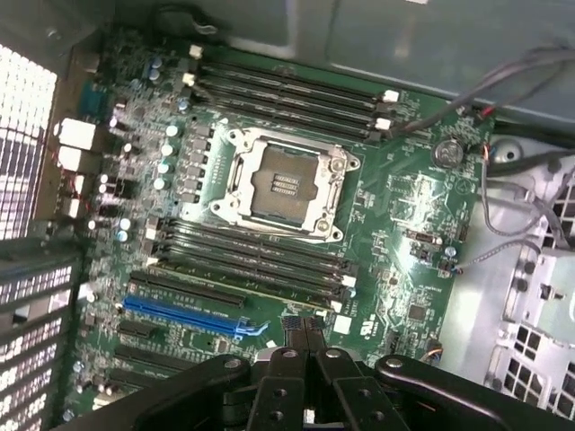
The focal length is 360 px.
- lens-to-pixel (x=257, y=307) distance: 27.8 cm
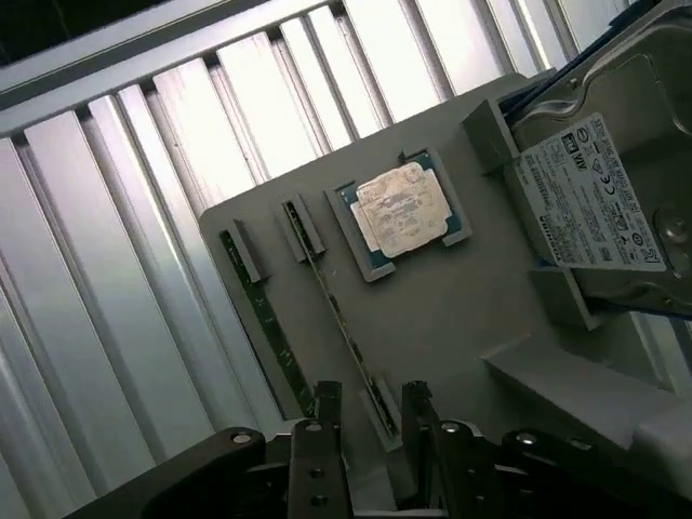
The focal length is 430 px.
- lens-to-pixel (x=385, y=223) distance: 23.0 cm
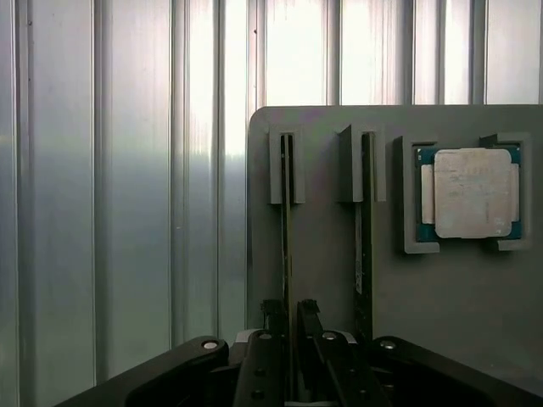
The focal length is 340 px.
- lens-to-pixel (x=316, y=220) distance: 17.1 cm
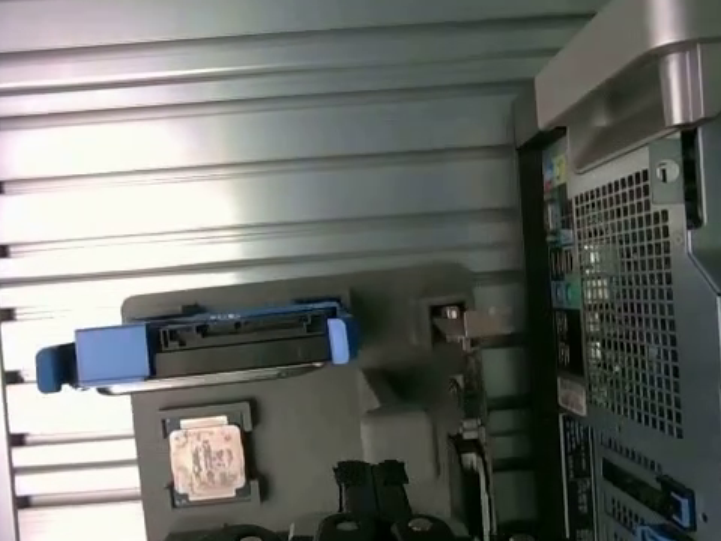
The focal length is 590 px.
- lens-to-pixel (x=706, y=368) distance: 21.9 cm
